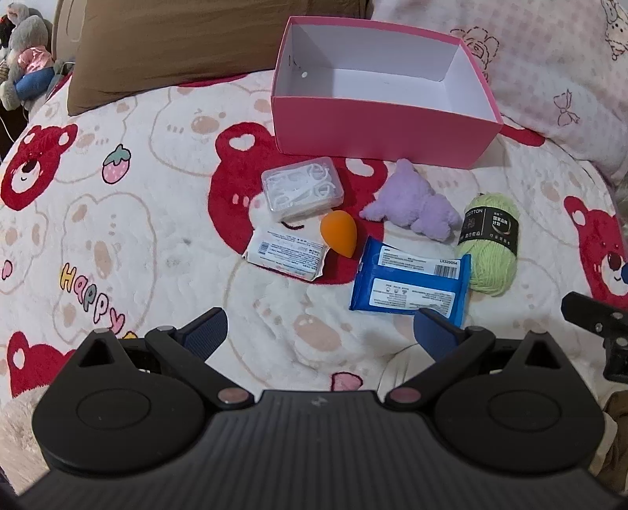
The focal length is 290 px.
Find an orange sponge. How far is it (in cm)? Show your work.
Position in the image: (338, 231)
Edge pixels: (338, 210), (338, 253)
Size in pixels = 253 - 210 = 43 px
Physical size ≈ 4.9 cm
Distance from the camera = focal length * physical size / size in pixels = 290 * 4.9 / 43 = 33.0 cm
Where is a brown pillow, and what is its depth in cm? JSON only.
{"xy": [136, 46], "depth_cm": 34.2}
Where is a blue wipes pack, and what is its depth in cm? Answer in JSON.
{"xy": [395, 280], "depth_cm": 31.2}
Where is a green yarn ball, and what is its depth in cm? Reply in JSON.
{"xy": [493, 263], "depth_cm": 29.2}
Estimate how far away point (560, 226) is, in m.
0.392
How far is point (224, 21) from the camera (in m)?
0.346
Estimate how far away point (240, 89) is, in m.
0.439
